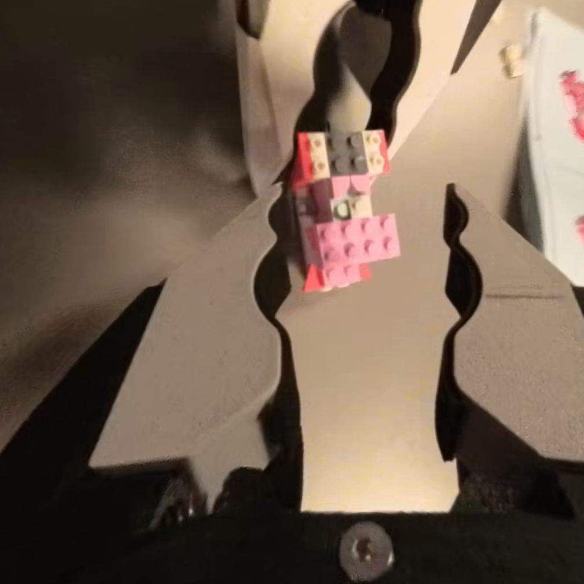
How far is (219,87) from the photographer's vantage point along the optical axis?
185 millimetres

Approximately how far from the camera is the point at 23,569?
0.063m

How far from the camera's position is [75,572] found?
0.062 metres

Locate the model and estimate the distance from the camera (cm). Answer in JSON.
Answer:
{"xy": [350, 239], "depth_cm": 16.4}

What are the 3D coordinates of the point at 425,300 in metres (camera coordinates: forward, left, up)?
(0.218, -0.066, -0.002)

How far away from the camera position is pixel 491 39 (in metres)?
0.225

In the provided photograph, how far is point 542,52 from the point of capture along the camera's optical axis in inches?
9.28

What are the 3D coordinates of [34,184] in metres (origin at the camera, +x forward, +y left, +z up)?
(0.169, 0.083, 0.039)

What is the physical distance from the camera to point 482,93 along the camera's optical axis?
8.81 inches

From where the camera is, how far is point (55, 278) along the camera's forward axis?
0.172 meters

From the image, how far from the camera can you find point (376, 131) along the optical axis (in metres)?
0.166

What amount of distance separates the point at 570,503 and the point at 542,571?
0.012m
